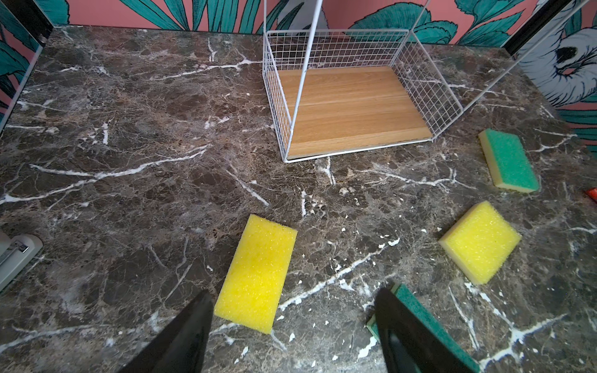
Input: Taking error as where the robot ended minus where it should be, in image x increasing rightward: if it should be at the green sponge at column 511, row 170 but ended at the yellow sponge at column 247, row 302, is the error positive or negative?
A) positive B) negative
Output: B
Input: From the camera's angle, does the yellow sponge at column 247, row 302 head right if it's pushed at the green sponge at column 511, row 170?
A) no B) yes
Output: B
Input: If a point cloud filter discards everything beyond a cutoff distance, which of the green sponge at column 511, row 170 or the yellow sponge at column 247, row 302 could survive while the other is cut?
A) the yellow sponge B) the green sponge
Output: A
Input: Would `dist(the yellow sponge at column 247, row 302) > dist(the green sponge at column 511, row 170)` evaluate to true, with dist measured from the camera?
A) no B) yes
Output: A
